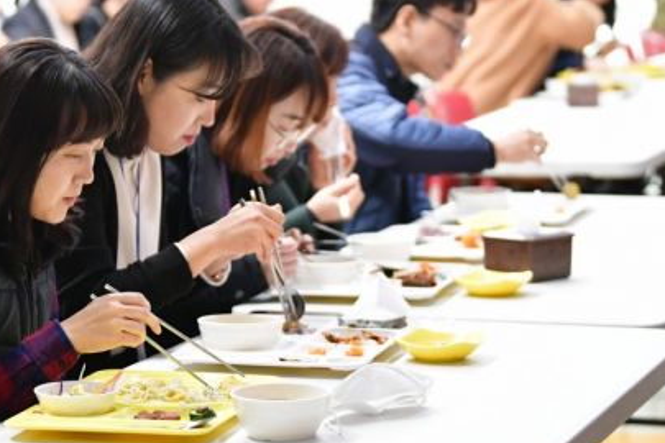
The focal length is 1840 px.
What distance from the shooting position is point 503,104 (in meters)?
6.77

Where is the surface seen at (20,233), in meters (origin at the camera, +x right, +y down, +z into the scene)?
(-0.42, 0.02, 2.44)

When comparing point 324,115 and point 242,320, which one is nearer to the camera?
point 242,320

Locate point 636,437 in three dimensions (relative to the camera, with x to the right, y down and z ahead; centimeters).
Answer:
(82, 59, 503)

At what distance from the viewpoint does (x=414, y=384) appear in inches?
93.2

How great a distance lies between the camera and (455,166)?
14.9ft

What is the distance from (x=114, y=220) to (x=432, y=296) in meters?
0.57

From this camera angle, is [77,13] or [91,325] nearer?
[91,325]

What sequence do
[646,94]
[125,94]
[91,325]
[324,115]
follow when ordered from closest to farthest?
[91,325] → [125,94] → [324,115] → [646,94]

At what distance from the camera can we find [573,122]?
5883 mm

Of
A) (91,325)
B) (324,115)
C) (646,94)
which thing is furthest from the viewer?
(646,94)

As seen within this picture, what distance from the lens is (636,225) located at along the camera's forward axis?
400 cm

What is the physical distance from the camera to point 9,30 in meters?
7.53

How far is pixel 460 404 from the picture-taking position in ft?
7.90

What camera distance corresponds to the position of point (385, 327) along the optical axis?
286cm

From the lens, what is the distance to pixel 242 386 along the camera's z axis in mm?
2280

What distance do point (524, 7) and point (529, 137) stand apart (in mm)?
2318

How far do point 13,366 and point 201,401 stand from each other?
0.24m

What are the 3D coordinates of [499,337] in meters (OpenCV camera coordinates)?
(0.26, 0.18, 2.86)

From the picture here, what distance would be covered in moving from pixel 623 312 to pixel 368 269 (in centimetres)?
54

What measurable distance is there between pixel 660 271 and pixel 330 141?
3.28 ft

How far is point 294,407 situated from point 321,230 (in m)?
1.69

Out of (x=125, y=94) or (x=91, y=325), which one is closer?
(x=91, y=325)
